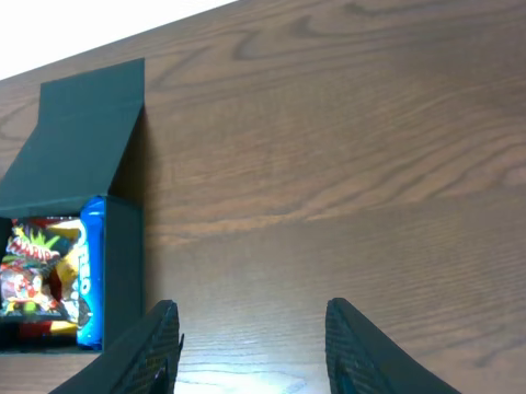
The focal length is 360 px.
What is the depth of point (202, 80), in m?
0.523
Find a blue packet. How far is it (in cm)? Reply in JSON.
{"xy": [89, 337], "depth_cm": 40.6}
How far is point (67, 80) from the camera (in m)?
0.596
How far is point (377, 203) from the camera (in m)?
0.419
